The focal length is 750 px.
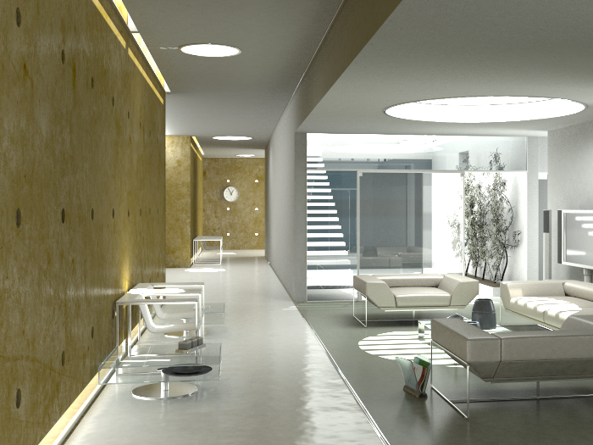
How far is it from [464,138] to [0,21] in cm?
963

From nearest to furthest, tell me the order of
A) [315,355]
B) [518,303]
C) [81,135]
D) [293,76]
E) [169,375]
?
1. [81,135]
2. [169,375]
3. [315,355]
4. [518,303]
5. [293,76]

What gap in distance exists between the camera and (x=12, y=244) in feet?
12.3

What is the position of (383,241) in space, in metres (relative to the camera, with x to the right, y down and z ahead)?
(1.41, 0.32, 12.11)

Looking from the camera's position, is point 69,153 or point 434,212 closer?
point 69,153

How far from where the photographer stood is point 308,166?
12.0 metres

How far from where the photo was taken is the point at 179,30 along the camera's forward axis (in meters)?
7.68

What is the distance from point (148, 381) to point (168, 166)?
44.2 ft

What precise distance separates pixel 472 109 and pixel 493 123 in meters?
0.43

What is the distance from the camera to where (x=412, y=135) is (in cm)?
1215

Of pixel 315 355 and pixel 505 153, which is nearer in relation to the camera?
pixel 315 355

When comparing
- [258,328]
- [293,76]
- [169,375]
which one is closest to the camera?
[169,375]

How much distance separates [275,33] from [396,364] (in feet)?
11.7

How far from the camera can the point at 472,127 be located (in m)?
11.1

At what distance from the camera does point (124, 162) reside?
7567mm

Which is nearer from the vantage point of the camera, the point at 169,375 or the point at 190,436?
the point at 190,436

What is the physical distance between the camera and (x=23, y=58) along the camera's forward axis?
12.9ft

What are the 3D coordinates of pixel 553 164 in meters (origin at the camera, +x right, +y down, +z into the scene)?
(3.95, -0.88, 11.28)

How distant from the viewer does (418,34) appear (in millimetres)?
5126

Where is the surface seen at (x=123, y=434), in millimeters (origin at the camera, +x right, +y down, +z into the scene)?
(-1141, 1401, 5099)

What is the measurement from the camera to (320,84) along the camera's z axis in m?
8.38

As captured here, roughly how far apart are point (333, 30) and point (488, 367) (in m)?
3.66

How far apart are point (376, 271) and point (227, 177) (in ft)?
50.8
